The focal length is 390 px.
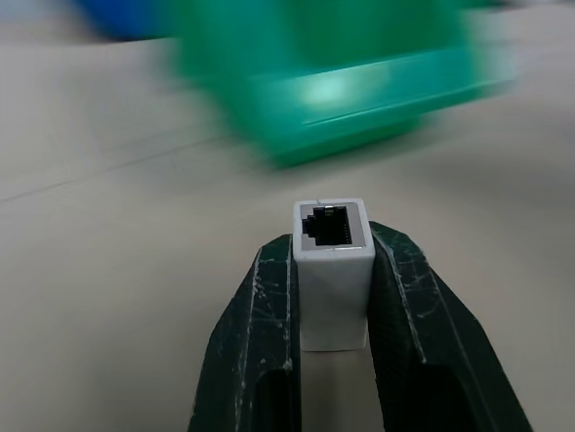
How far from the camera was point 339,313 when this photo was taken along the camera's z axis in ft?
0.29

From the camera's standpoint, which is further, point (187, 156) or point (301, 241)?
point (187, 156)

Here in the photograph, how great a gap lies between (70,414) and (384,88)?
0.506 feet

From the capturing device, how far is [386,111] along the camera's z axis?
165 millimetres

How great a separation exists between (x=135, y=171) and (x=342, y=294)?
127mm

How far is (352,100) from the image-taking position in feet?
0.52

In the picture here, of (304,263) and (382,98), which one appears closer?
(304,263)

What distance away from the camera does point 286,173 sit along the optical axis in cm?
17.1

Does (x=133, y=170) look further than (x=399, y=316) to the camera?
Yes

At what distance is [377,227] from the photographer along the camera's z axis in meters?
0.09

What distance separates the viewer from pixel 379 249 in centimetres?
8.0

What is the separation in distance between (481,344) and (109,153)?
18.2cm

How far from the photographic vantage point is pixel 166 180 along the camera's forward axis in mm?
168

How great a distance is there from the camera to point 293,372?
58 millimetres

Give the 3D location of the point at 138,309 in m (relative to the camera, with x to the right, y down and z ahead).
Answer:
(-0.039, 0.025, 0.102)

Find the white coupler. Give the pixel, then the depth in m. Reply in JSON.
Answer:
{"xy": [332, 279], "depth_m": 0.082}

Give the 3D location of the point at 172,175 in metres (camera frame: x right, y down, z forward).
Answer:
(-0.051, -0.018, 0.171)

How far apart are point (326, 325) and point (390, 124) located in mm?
110
